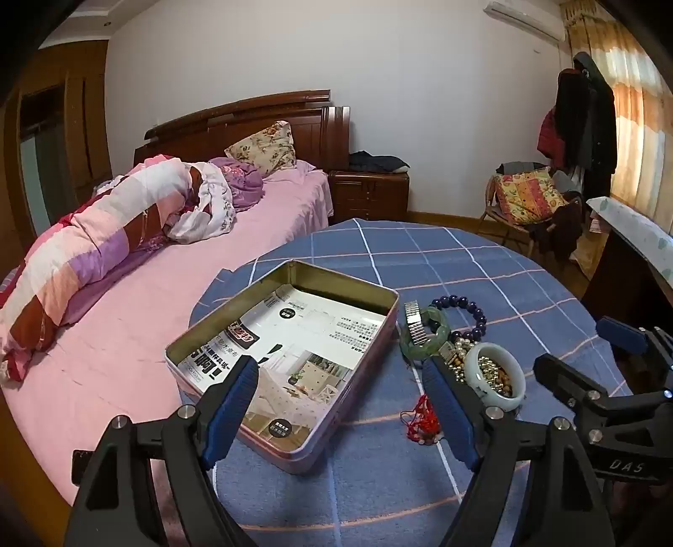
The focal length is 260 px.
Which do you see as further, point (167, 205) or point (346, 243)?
point (167, 205)

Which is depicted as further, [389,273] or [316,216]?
[316,216]

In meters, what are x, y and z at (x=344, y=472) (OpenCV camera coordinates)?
(0.004, 0.136, 0.159)

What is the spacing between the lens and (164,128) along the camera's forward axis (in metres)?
1.57

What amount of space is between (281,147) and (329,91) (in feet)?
1.98

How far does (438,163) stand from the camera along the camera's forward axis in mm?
1785

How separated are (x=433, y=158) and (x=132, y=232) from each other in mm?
2014

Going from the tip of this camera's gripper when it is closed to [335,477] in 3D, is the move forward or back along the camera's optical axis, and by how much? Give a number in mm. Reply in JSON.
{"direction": "forward", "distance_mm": 25}

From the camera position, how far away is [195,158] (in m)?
1.65

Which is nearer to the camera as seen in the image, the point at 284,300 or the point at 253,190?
the point at 284,300

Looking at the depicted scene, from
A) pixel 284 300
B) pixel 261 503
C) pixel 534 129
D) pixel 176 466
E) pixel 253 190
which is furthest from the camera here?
pixel 534 129

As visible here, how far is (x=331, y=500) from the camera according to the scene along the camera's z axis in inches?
5.45

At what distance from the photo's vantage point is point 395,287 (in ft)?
1.17

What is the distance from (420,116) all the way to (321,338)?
2003 mm

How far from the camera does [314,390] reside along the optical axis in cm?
22.0

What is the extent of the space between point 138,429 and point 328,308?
0.858 feet

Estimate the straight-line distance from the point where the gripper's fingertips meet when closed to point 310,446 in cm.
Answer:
6.4

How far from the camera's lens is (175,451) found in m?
0.05

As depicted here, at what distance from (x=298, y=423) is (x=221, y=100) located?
2.36m

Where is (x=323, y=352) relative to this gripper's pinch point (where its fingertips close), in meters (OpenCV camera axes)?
(-0.015, 0.028, 0.128)

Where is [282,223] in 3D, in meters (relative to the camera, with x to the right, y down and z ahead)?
(-0.215, -0.254, 0.939)

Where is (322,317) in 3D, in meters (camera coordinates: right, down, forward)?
(-0.020, 0.031, 0.304)

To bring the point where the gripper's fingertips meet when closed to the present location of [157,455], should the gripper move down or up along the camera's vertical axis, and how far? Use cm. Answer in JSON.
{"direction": "down", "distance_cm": 2.0}

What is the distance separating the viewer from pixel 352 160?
1707 millimetres

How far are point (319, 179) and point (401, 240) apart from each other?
4.009 ft

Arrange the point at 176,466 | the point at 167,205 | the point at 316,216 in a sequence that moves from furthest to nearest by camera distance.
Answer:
the point at 316,216
the point at 167,205
the point at 176,466

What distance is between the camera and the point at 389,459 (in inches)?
6.64
